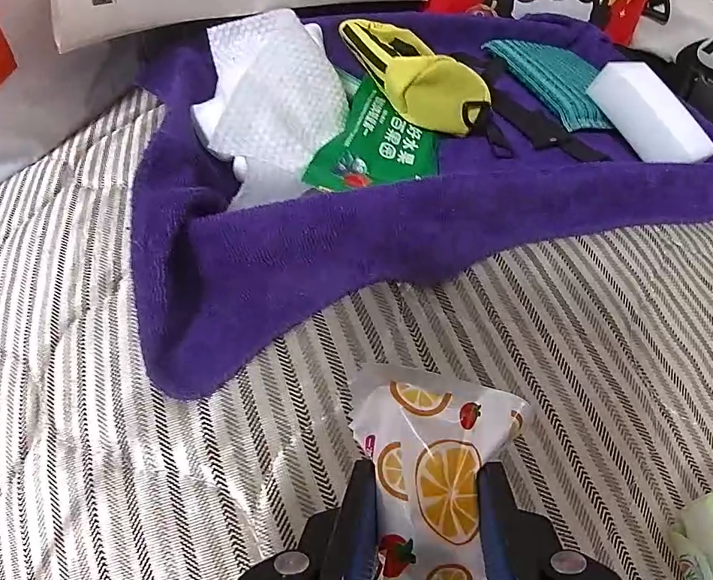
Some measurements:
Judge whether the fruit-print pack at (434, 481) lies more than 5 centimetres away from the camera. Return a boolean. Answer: True
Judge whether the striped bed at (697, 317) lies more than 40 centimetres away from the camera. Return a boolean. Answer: False
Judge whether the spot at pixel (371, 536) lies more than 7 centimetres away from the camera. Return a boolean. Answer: True
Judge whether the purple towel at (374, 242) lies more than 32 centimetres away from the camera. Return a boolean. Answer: False
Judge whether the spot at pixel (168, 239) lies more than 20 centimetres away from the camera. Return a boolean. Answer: False
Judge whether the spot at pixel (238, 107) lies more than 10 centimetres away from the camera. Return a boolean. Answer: True
